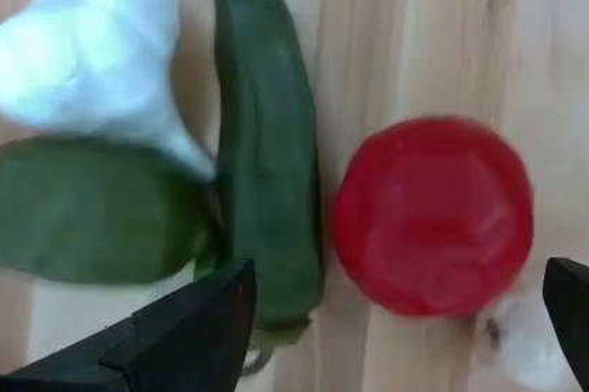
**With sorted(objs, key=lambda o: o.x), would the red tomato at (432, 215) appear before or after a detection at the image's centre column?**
After

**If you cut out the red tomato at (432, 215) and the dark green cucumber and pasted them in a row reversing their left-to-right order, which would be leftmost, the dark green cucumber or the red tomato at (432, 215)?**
The red tomato

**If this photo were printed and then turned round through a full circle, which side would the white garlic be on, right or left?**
Left

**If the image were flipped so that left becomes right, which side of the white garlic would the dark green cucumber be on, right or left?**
Left

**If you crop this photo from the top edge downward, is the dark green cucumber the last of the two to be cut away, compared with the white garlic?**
Yes

